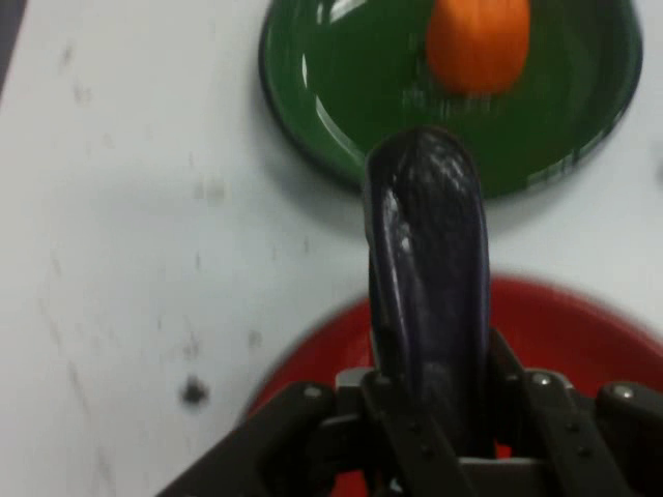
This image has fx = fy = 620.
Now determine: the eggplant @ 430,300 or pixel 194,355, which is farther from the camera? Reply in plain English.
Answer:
Pixel 194,355.
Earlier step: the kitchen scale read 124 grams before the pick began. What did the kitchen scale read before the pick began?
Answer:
The kitchen scale read 124 grams.
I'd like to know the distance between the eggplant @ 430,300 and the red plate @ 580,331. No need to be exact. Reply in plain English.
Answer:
It's about 17 centimeters.
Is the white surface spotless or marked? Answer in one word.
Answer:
Marked
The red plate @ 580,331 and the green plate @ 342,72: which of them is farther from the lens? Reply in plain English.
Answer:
Looks like the green plate.
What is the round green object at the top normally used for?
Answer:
It is normally used for holding or serving food.
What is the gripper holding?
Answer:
The gripper is holding a dark purple eggplant.
